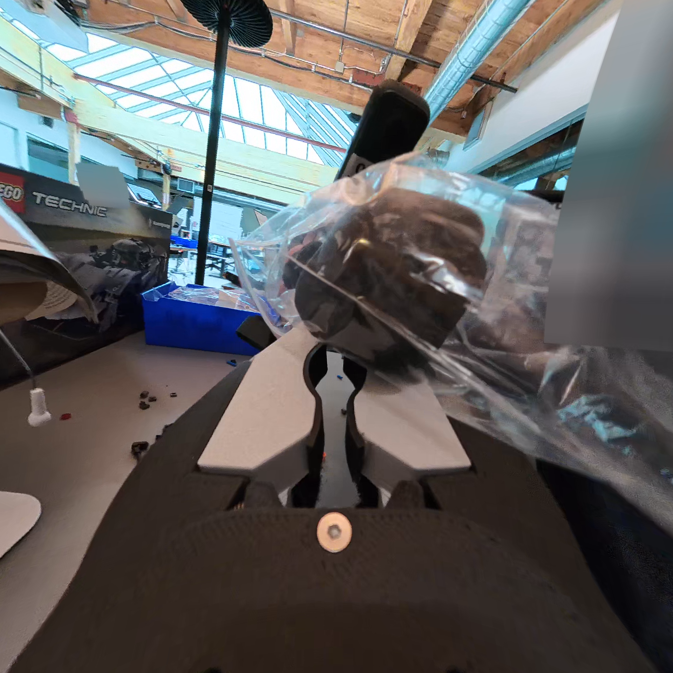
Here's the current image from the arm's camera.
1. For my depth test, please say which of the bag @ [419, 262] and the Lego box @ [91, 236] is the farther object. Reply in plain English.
It would be the Lego box.
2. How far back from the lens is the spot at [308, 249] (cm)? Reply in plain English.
Depth: 8.4 centimetres.
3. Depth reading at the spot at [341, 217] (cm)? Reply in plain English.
The depth is 8.2 centimetres.
